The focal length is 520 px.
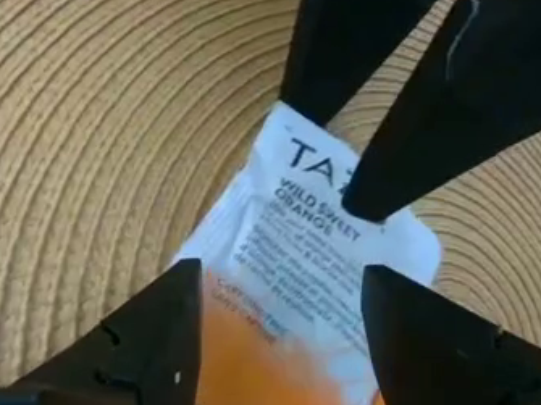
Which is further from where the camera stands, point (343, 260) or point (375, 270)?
point (343, 260)

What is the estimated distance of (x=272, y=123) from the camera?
14.7 cm

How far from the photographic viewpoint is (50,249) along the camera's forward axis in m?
0.11

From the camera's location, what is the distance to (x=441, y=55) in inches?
3.98

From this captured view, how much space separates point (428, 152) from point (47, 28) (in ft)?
0.30

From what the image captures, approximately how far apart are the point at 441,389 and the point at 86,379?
4.9cm

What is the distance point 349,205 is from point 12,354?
0.254 ft

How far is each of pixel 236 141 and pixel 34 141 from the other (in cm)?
5.1

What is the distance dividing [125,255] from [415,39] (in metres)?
0.14

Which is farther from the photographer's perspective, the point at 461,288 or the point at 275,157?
the point at 461,288

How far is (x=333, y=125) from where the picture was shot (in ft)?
0.53

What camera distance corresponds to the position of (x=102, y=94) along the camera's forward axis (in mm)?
124

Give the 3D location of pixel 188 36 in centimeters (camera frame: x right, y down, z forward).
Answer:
(-2.3, -4.6, 14.3)

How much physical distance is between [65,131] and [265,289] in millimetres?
59

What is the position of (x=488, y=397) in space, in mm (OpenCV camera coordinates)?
(26, 24, 65)

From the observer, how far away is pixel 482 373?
66 millimetres

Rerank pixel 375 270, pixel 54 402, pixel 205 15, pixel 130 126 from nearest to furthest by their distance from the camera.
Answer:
pixel 54 402, pixel 375 270, pixel 130 126, pixel 205 15

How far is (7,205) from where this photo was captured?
0.344ft

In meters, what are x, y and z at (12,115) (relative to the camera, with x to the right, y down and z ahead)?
(-0.056, -0.019, 0.110)

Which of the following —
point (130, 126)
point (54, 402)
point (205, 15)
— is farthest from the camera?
point (205, 15)

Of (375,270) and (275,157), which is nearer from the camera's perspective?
(375,270)

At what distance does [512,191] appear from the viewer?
19.9cm

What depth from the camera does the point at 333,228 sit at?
0.449 feet
